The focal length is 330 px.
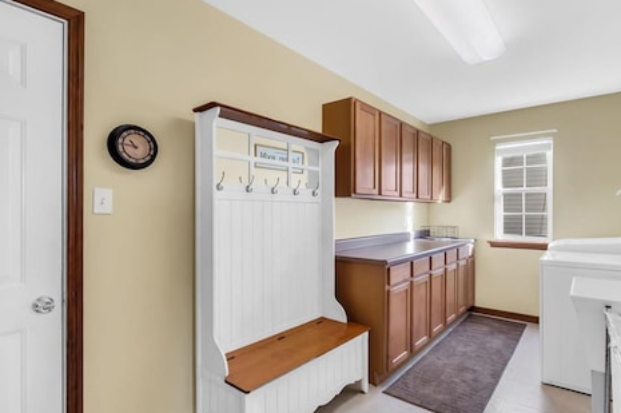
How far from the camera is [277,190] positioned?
7.20ft

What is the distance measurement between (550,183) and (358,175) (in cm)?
248

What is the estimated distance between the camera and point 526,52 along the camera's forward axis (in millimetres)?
2365

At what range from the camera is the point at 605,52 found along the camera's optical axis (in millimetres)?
2305

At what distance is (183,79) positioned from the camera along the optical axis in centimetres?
194

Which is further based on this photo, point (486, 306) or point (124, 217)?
point (486, 306)

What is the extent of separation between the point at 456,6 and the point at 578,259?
1.94 m

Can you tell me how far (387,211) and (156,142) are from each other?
2.49 metres

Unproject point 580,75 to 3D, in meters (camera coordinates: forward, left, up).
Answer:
(2.70, -2.41, 1.17)

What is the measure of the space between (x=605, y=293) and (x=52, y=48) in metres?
2.74

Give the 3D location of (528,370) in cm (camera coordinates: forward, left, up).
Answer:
(245, -177, -133)

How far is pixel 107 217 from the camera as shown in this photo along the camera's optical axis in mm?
1677

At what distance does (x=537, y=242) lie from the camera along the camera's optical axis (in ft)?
11.6

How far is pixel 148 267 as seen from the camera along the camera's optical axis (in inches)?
70.8

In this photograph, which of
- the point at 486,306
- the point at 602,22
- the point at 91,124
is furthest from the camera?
the point at 486,306

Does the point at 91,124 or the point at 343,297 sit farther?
the point at 343,297

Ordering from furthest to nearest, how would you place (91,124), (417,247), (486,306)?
1. (486,306)
2. (417,247)
3. (91,124)

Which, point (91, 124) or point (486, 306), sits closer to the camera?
point (91, 124)

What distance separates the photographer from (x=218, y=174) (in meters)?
2.01

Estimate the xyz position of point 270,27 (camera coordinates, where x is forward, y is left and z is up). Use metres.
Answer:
(2.27, 0.25, 1.19)

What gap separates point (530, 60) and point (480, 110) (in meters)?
1.32

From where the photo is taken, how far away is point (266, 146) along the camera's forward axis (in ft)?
7.58

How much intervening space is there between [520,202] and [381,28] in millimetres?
2828
